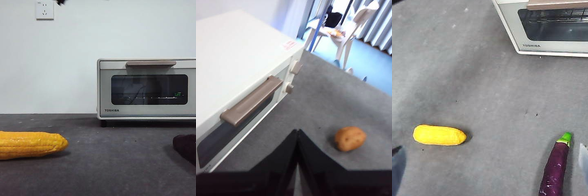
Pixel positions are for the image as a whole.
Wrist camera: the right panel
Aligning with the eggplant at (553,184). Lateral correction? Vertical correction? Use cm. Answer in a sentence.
Translate 9 cm right and 20 cm down.
